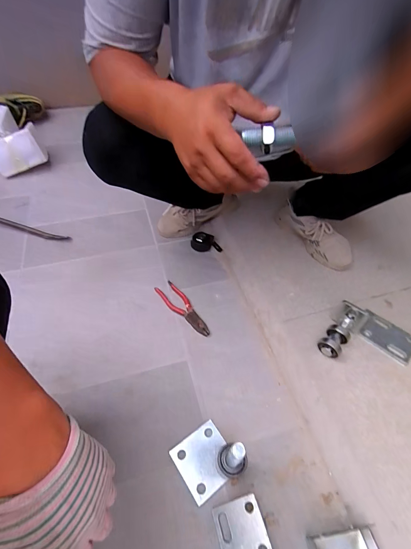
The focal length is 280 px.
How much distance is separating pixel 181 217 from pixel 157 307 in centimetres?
31.9

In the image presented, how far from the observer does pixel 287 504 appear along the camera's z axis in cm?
49.8

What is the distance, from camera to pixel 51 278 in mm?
798

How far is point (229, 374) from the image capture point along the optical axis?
0.64 metres

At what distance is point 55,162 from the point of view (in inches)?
44.42

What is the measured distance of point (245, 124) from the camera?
1.207 ft

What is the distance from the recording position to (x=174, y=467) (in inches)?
20.36

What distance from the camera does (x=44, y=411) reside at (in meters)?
0.23

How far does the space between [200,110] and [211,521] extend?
0.63 meters

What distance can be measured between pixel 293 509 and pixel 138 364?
0.40 meters

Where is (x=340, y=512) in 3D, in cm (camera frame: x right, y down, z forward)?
(23.2, 40.8, 48.7)

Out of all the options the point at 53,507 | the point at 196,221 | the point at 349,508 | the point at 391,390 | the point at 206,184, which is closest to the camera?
the point at 53,507

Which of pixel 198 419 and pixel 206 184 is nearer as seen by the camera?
pixel 206 184

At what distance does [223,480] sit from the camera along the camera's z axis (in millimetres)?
511

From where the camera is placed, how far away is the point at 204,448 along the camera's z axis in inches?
21.28

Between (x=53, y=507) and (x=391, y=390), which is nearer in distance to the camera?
(x=53, y=507)

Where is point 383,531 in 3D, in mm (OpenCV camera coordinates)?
(285, 412, 455)

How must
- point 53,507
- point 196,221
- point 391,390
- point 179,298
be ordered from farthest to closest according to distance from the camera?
1. point 196,221
2. point 179,298
3. point 391,390
4. point 53,507

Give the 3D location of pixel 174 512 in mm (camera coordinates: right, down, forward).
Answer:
(-52, 405, 484)

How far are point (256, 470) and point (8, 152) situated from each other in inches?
47.34

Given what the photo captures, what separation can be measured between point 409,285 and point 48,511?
0.89 metres

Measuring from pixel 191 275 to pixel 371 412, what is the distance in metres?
0.52

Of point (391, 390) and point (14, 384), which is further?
point (391, 390)
